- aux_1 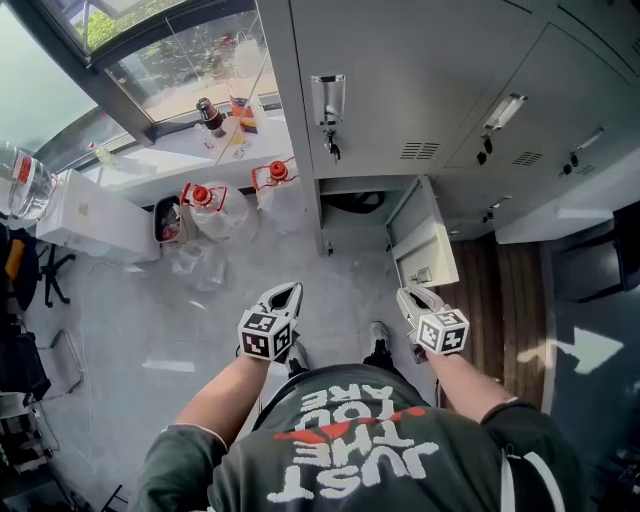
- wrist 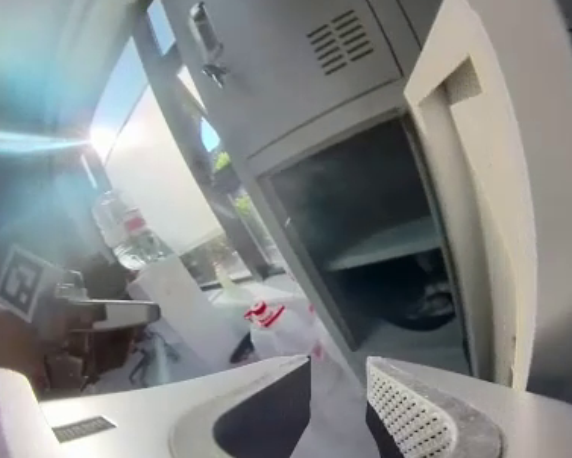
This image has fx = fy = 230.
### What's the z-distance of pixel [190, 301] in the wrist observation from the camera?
1.30 m

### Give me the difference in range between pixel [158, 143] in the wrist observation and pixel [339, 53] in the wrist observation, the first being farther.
1.42 m

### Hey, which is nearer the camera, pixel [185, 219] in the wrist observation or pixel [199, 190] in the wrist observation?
pixel [199, 190] in the wrist observation

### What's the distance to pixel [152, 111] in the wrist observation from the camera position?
1.55 m

